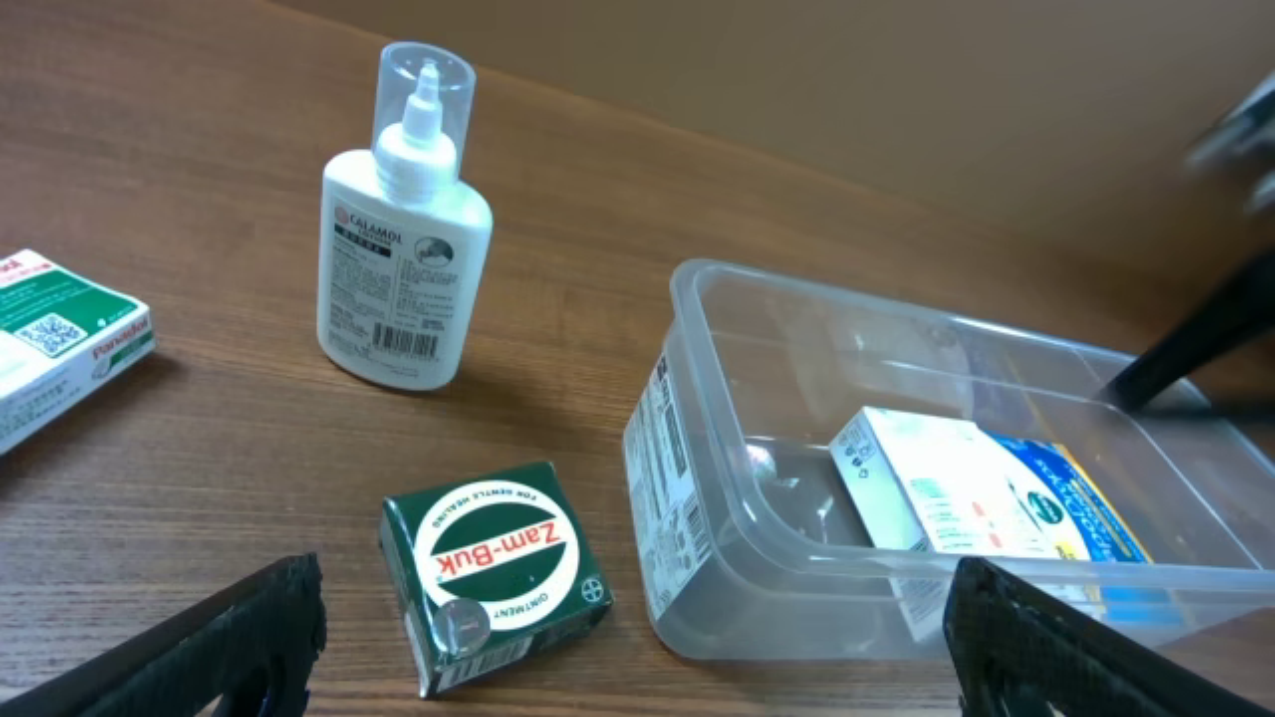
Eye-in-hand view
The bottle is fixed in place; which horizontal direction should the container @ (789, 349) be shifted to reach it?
Left
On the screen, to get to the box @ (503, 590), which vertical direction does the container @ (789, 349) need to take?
Down
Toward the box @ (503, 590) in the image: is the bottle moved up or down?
Down
